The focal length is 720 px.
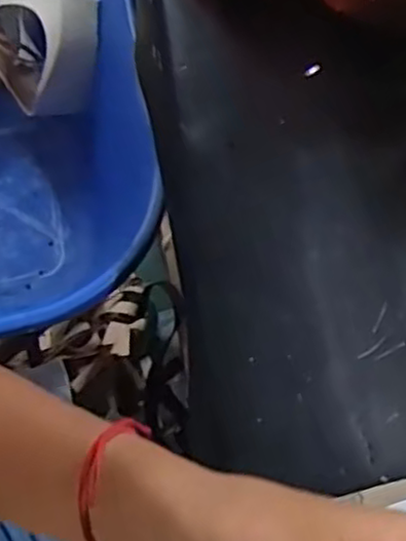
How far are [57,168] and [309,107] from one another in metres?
0.338

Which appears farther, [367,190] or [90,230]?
[90,230]

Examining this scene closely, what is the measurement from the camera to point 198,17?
54.8 centimetres

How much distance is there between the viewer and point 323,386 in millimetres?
425

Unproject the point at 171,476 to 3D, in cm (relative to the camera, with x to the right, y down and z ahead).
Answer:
(-1.1, 7.4, 27.3)

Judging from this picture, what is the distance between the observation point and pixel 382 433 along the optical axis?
1.369 ft

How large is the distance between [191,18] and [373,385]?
30.9 cm

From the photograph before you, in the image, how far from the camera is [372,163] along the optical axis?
48.9cm

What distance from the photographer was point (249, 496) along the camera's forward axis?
25.9 cm

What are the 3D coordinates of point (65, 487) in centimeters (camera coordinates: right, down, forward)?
(-5.3, 8.3, 29.9)

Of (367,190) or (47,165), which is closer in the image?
(367,190)

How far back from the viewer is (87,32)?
2.262 feet

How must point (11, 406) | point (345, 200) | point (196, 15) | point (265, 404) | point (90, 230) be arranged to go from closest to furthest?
point (11, 406) < point (265, 404) < point (345, 200) < point (196, 15) < point (90, 230)

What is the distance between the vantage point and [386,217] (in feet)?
1.564

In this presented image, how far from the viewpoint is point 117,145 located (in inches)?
27.81

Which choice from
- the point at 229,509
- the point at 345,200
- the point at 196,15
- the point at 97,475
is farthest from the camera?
the point at 196,15

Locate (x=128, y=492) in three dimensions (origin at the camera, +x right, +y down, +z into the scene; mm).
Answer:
(-26, 79, 274)

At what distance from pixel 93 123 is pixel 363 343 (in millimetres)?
404

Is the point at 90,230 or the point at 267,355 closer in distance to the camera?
the point at 267,355

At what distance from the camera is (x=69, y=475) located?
0.297 metres

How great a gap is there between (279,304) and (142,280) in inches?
28.25

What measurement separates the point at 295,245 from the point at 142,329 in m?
0.723

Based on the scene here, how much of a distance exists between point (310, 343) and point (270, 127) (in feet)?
0.522
